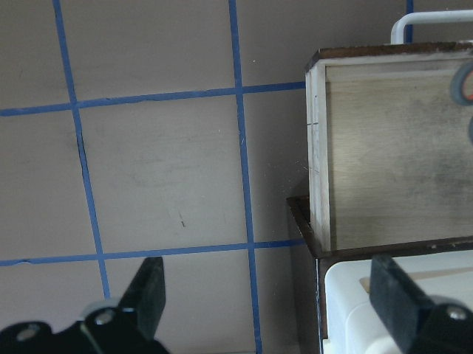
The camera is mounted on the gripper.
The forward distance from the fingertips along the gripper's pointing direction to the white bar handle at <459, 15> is 21.6 cm.
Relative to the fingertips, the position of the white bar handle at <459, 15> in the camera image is higher.
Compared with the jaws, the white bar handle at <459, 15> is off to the right.
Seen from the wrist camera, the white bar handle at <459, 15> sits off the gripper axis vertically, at 15.6 cm up.
